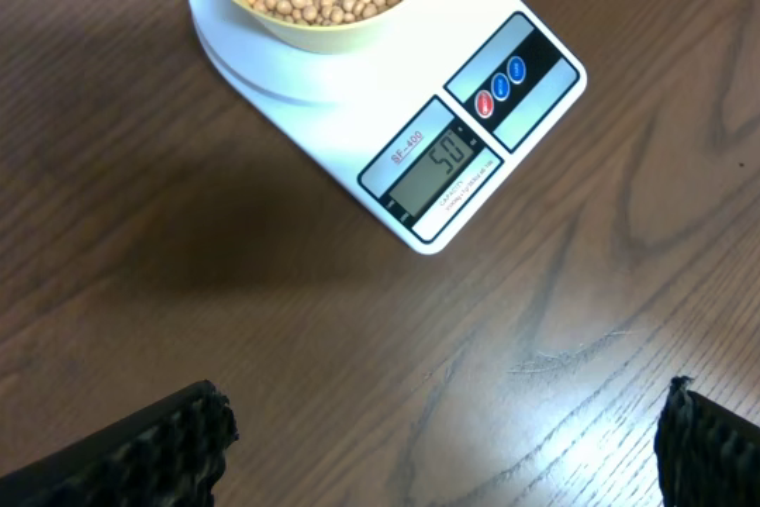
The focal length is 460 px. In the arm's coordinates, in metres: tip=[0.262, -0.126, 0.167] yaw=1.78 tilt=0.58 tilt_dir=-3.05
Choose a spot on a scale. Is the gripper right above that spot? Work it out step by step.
Scale: pixel (418, 113)
Where the gripper would land: (424, 347)
Gap right in the picture ≈ -0.006 m
Gap up in the picture ≈ 0.132 m
Picture right, in the arm's axes = (cos(yaw), sin(yaw)) = (cos(1.78), sin(1.78)) = (-0.208, 0.978)
Picture up, in the arm's axes = (-sin(yaw), cos(yaw)) = (-0.978, -0.208)
Move = gap right * picture right + gap up * picture up = -0.006 * (-0.208, 0.978) + 0.132 * (-0.978, -0.208) = (-0.128, -0.033) m
New position = tip + move = (0.262, -0.126) + (-0.128, -0.033) = (0.134, -0.159) m
Length of the move = sqrt((-0.128)^2 + (-0.033)^2) = 0.132 m
Lined up (within 0.02 m)? 0.132 >= 0.02, so no
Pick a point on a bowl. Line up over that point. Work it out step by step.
Bowl: pixel (342, 37)
Where the gripper would land: (424, 347)
Gap right in the picture ≈ -0.041 m
Gap up in the picture ≈ 0.147 m
Picture right, in the arm's axes = (cos(yaw), sin(yaw)) = (cos(1.78), sin(1.78)) = (-0.208, 0.978)
Picture up, in the arm's axes = (-sin(yaw), cos(yaw)) = (-0.978, -0.208)
Move = gap right * picture right + gap up * picture up = -0.041 * (-0.208, 0.978) + 0.147 * (-0.978, -0.208) = (-0.135, -0.071) m
New position = tip + move = (0.262, -0.126) + (-0.135, -0.071) = (0.127, -0.197) m
Length of the move = sqrt((-0.135)^2 + (-0.071)^2) = 0.153 m
Lined up already (within 0.02 m)? 0.153 >= 0.02, so no
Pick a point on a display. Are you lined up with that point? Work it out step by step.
Display: pixel (439, 164)
Where the gripper would land: (424, 347)
Gap right in the picture ≈ 0.007 m
Gap up in the picture ≈ 0.104 m
Picture right, in the arm's axes = (cos(yaw), sin(yaw)) = (cos(1.78), sin(1.78)) = (-0.208, 0.978)
Picture up, in the arm's axes = (-sin(yaw), cos(yaw)) = (-0.978, -0.208)
Move = gap right * picture right + gap up * picture up = 0.007 * (-0.208, 0.978) + 0.104 * (-0.978, -0.208) = (-0.103, -0.015) m
New position = tip + move = (0.262, -0.126) + (-0.103, -0.015) = (0.159, -0.141) m
Length of the move = sqrt((-0.103)^2 + (-0.015)^2) = 0.104 m
Lined up (within 0.02 m)? 0.104 >= 0.02, so no
